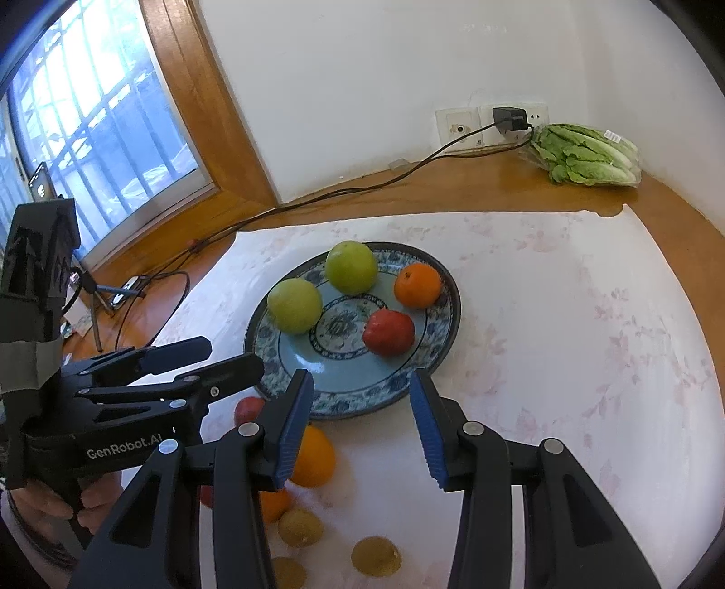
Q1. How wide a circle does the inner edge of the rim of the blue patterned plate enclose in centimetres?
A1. 16.4

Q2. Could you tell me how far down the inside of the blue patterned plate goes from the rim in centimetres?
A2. 1.5

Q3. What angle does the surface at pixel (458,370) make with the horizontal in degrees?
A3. 0

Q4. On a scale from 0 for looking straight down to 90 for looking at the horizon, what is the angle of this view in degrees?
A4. 50

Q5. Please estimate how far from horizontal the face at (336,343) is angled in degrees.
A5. 1

